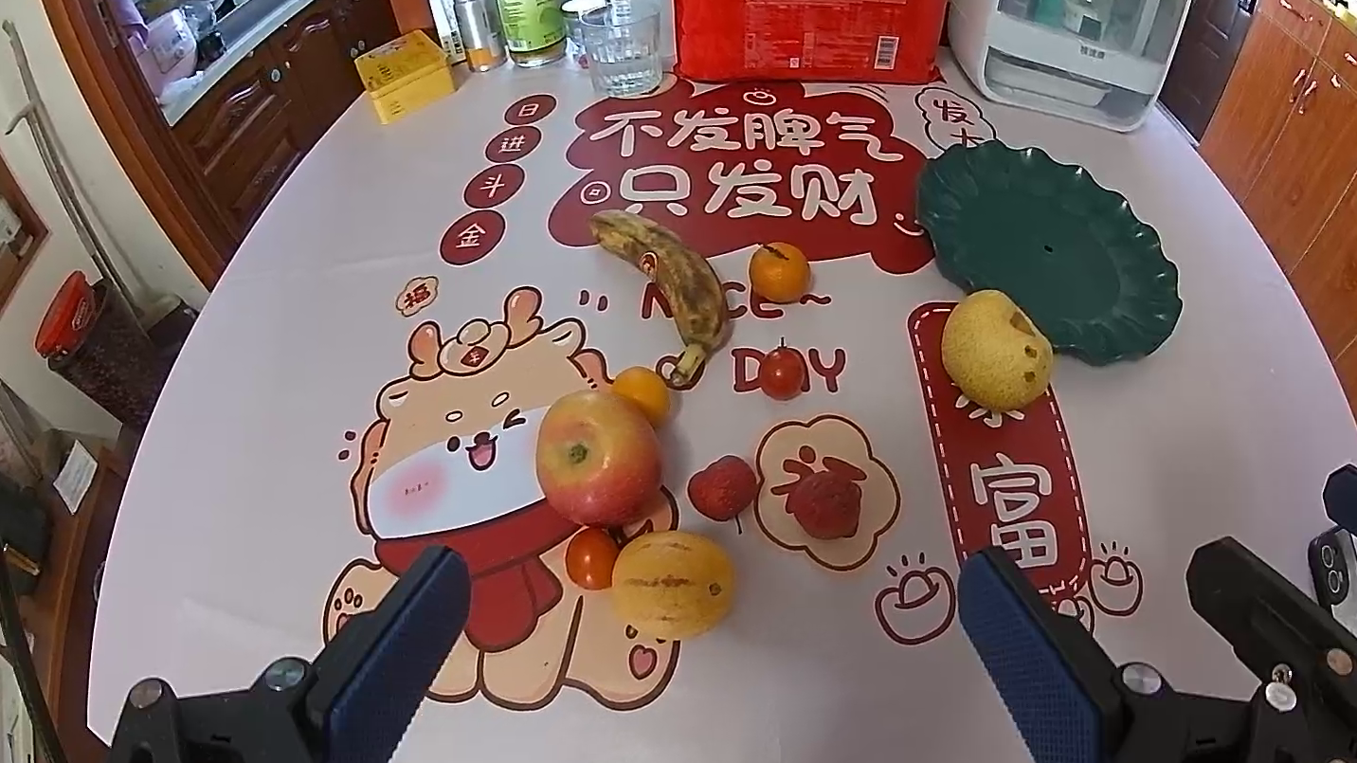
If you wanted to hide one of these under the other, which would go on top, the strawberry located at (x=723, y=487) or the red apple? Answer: the red apple
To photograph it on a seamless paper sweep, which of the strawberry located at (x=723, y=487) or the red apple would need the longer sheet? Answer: the red apple
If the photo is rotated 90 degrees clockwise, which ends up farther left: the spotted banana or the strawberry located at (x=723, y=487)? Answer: the strawberry
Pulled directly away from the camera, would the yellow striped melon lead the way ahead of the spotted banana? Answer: no
